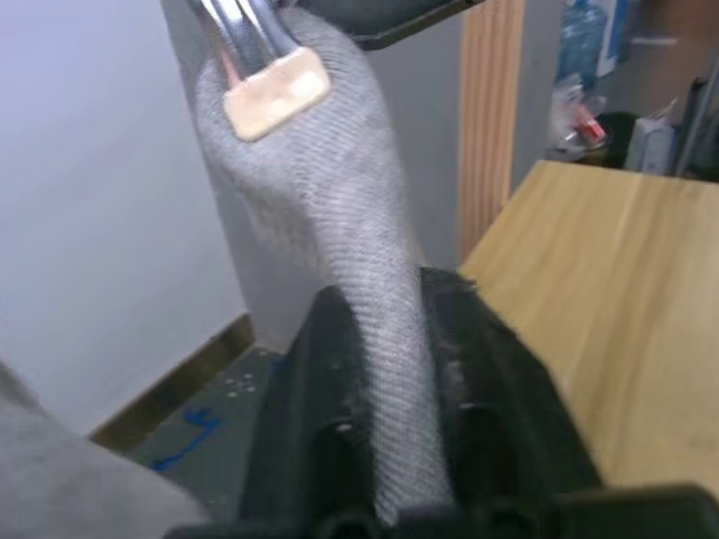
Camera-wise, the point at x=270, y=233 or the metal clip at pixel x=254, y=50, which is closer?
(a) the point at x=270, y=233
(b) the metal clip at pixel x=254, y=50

b

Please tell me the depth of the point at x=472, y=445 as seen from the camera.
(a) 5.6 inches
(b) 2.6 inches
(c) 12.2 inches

b

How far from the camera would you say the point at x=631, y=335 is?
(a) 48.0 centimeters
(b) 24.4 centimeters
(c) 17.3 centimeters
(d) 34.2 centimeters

d

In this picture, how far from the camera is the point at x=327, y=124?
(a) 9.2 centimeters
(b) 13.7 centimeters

a

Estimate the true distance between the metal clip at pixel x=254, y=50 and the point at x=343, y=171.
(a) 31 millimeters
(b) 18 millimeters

a

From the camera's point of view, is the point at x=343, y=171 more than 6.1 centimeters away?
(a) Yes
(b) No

a

